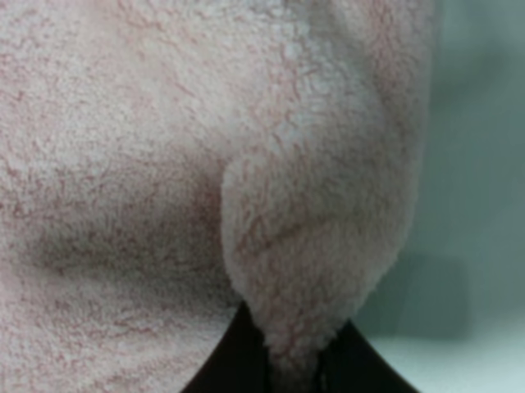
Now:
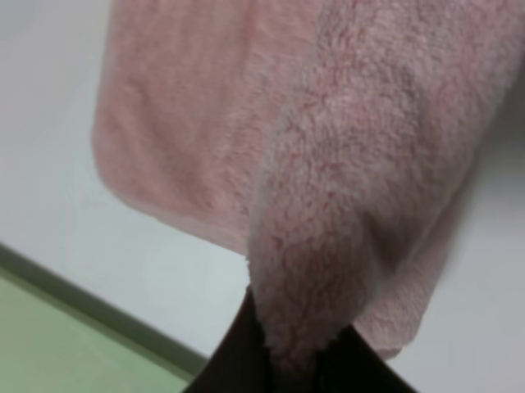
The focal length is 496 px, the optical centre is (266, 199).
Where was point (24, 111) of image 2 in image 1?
out of view
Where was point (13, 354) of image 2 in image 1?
out of view
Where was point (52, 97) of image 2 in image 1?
out of view
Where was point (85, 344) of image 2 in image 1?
out of view
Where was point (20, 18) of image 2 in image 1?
out of view
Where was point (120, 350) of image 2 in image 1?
out of view
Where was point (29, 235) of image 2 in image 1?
out of view
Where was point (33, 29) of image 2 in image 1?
out of view
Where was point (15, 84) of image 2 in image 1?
out of view
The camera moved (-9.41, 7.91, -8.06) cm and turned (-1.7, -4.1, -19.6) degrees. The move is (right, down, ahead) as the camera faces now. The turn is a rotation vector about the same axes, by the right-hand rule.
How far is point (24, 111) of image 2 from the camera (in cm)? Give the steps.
In image 1: out of view, so can't triangulate
Depth ~ 24.5 cm
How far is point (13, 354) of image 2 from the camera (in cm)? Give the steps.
In image 1: out of view, so can't triangulate
Depth ~ 27.2 cm
